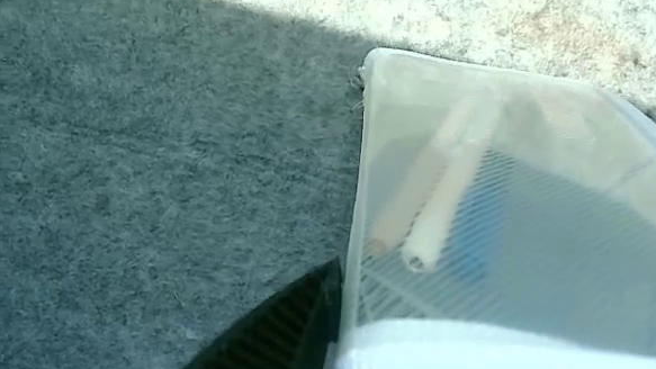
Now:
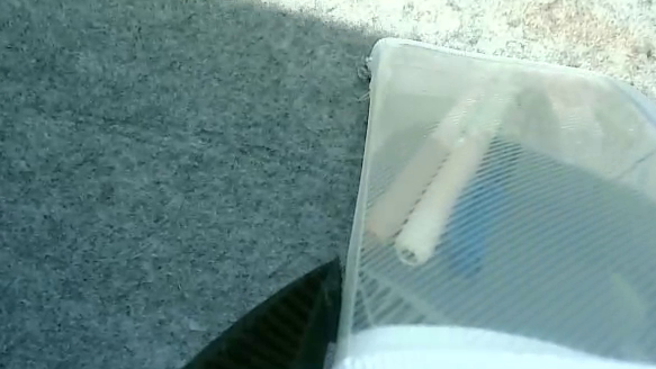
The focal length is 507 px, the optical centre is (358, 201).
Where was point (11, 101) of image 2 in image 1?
[7, 114]
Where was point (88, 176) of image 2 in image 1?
[84, 186]
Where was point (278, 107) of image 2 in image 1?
[272, 117]
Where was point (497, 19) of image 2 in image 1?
[486, 28]
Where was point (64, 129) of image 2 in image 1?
[60, 141]
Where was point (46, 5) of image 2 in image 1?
[41, 19]
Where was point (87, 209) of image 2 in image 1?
[83, 220]
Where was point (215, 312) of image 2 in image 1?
[212, 320]
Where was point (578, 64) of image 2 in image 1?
[566, 72]
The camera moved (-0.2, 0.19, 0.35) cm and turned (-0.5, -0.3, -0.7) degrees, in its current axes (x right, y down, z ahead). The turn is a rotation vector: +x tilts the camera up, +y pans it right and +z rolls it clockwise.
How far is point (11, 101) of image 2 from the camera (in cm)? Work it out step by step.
Match in image 1: (7, 114)
Lens distortion: small
With the camera's turn undone = (7, 114) rotated by (0.5, 0.3, 0.7) degrees = (11, 105)
Disparity in y = 105 - 101 = 4 px, too small to triangulate
Depth by eye: about 26.6 cm
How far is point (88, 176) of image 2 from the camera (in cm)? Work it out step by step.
Match in image 1: (84, 186)
Lens distortion: small
With the camera's turn undone = (84, 186) rotated by (0.5, 0.3, 0.7) degrees = (88, 178)
Disparity in y = 178 - 176 = 2 px, too small to triangulate
Depth by eye: about 27.0 cm
